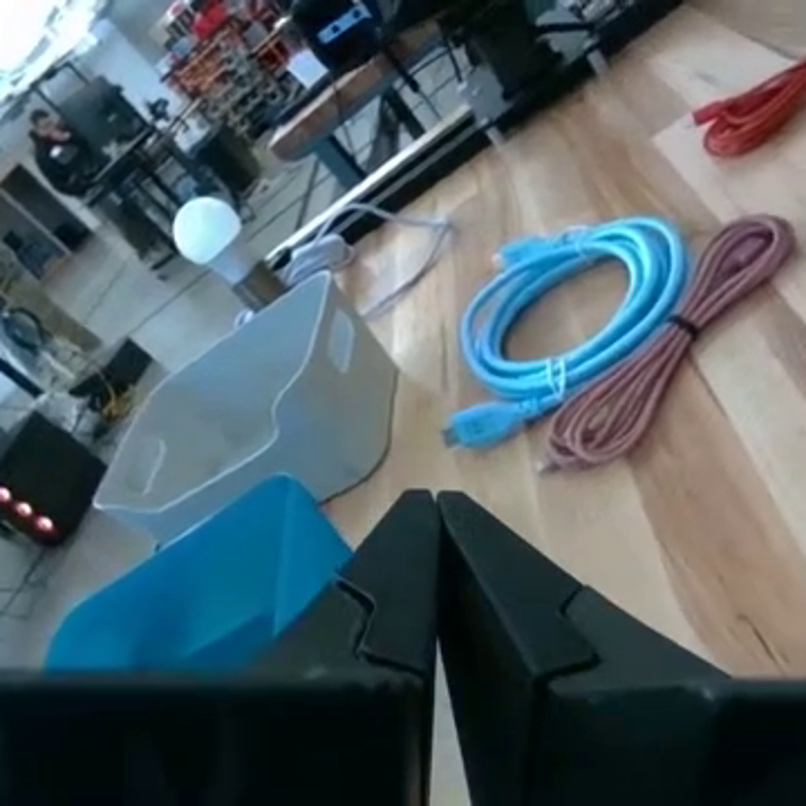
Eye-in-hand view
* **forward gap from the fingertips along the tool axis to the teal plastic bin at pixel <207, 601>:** 25.5 centimeters.
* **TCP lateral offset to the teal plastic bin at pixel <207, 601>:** Left by 10.9 centimeters.
